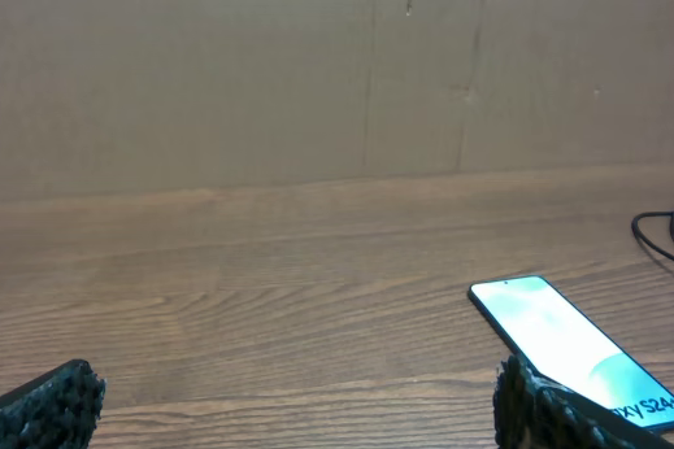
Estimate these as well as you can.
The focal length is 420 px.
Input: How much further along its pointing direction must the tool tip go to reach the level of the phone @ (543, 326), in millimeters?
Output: 201
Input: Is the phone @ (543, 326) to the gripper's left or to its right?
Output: right
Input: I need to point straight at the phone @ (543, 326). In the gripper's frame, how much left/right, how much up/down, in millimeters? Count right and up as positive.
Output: (194, -143)
